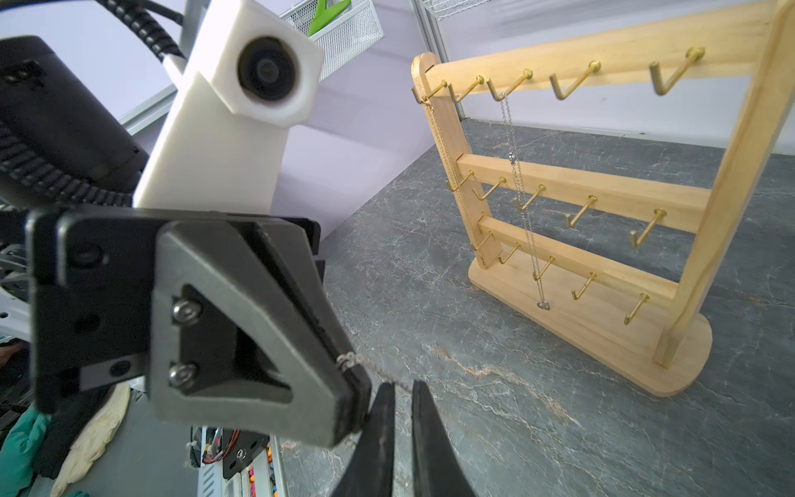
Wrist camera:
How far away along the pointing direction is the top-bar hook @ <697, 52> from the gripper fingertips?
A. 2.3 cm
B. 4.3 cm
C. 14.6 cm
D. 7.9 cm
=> D.
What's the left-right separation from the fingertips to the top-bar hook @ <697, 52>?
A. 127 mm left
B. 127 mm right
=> B.
